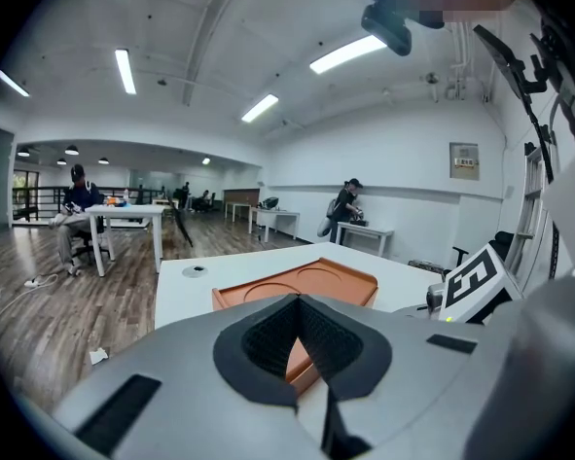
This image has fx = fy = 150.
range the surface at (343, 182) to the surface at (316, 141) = 1.30 m
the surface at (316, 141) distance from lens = 3.10 m
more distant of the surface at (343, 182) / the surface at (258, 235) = the surface at (258, 235)
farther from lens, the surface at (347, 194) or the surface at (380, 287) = the surface at (347, 194)
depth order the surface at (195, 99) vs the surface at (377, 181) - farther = the surface at (195, 99)
